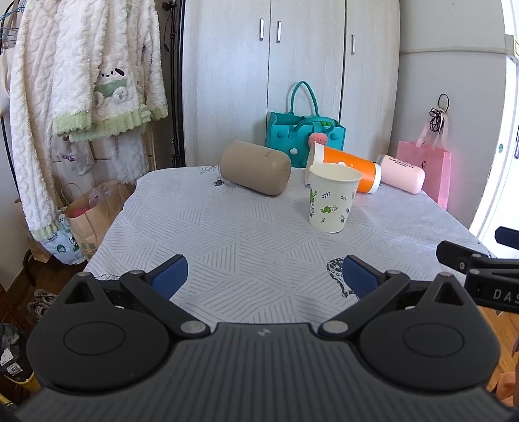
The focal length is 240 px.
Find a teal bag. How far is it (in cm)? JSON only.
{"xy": [289, 130], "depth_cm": 81.9}
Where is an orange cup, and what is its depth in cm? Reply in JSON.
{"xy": [319, 153], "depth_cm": 39.9}
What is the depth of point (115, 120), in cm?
56.2
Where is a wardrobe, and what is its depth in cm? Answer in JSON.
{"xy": [246, 56], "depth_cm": 84.1}
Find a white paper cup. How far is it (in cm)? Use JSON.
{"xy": [334, 183], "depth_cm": 27.9}
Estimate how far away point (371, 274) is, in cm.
10.3
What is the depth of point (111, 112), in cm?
55.2
